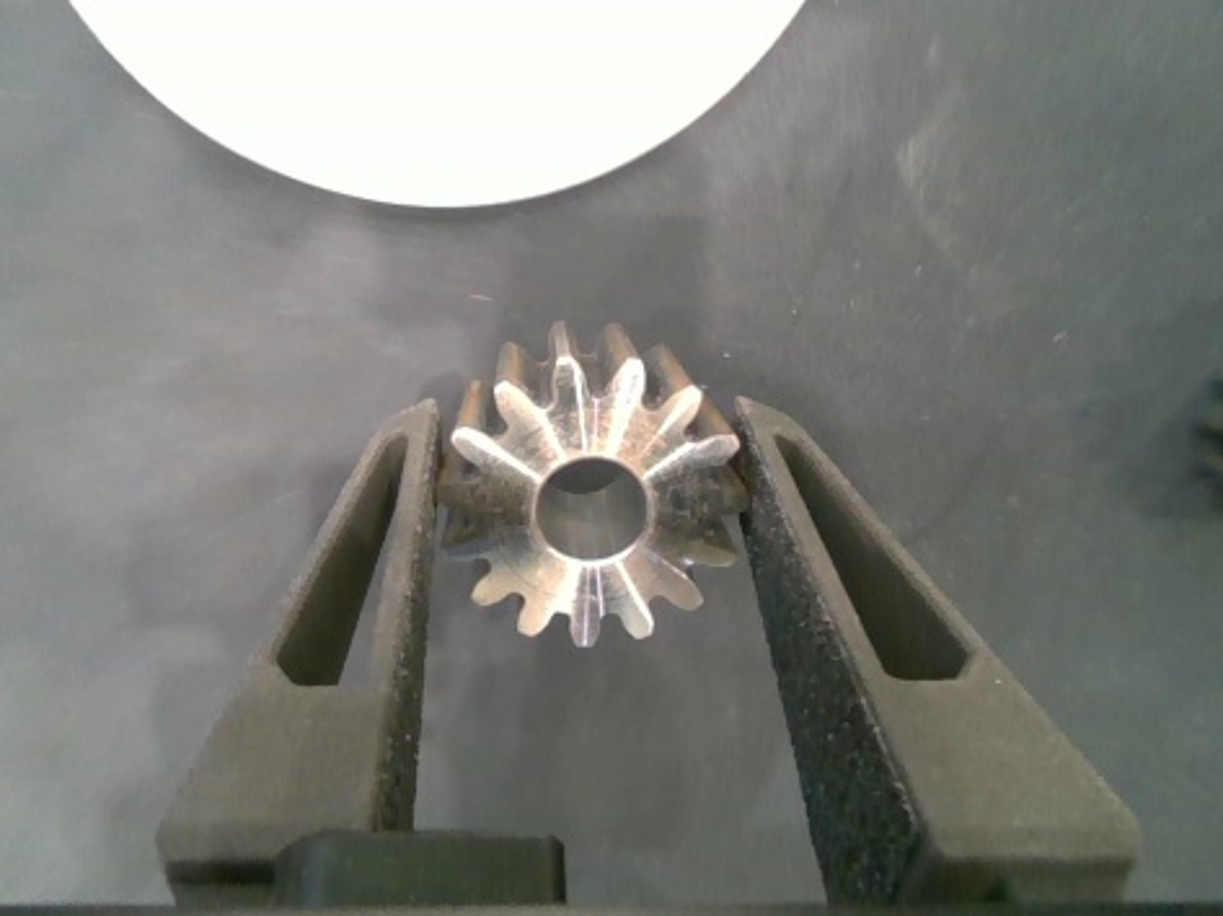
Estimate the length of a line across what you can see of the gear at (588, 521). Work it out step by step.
Actual size ≈ 4.4 cm
Endpoints: (571, 631), (619, 326)
Size in the image = sqrt((619 - 571)^2 + (631 - 326)^2) = 309 px
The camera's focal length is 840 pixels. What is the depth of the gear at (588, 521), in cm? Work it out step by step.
Depth = focal length * actual size / size in the image = 840 * 4.4 / 309 = 12.0 cm
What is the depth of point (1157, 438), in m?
0.154
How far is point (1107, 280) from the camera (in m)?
0.147
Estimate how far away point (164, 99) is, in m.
0.144
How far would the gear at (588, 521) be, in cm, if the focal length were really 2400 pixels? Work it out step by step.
Depth = focal length * actual size / size in the image = 2400 * 4.4 / 309 = 34.2 cm
